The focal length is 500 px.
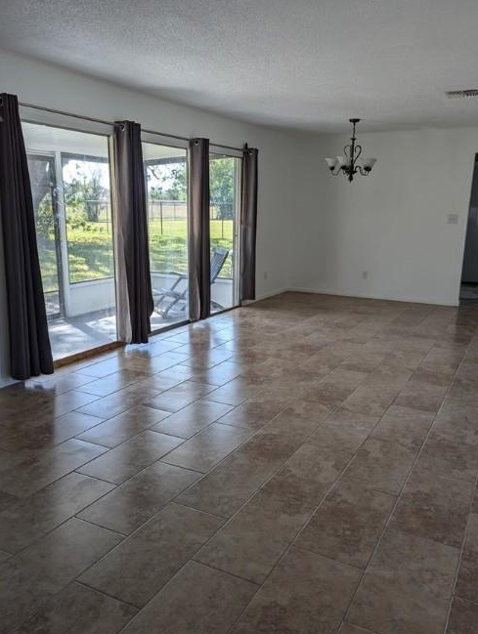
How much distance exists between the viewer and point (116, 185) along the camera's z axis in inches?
191

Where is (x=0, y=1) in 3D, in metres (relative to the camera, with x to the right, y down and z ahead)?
(-1.28, -1.70, 2.76)

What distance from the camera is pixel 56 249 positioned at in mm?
4476

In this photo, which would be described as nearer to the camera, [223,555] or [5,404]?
[223,555]

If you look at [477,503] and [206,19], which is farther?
[206,19]

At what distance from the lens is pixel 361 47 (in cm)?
342

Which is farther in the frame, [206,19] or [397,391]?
[397,391]

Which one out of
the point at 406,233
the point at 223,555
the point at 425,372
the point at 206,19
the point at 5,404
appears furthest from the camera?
the point at 406,233

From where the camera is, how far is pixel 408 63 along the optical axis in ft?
12.5

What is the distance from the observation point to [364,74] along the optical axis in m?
4.14

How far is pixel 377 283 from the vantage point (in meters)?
8.01

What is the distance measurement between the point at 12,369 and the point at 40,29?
2.40m

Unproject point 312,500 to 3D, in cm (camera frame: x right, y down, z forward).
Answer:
(37, 92, 248)

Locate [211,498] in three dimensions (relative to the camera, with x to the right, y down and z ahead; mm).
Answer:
(-136, 908, 2491)

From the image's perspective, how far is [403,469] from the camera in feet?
9.14

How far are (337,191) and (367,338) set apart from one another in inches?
130

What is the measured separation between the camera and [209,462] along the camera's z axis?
2.84m

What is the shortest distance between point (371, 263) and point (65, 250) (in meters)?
5.03

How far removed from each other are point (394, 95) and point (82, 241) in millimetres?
3316

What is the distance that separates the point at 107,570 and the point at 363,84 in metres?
4.28

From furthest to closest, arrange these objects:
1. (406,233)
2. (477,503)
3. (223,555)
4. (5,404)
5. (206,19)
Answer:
(406,233)
(5,404)
(206,19)
(477,503)
(223,555)

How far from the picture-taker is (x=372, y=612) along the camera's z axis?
1.80 meters

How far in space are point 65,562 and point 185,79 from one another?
12.6 ft
